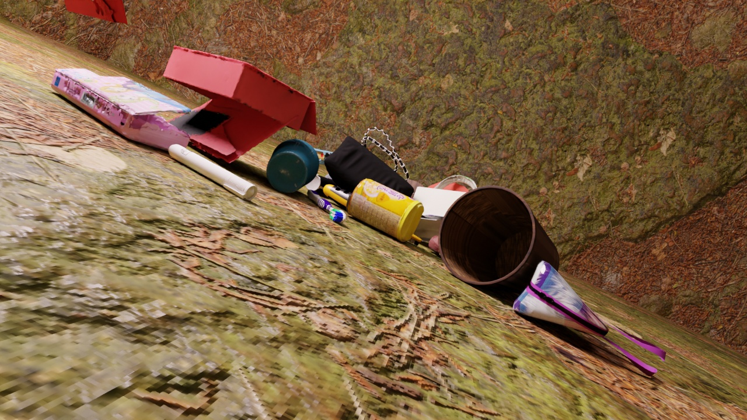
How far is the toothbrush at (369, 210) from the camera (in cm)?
88.4
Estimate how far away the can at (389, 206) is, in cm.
82.8
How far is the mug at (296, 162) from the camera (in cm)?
80.3
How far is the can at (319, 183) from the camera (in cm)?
98.6
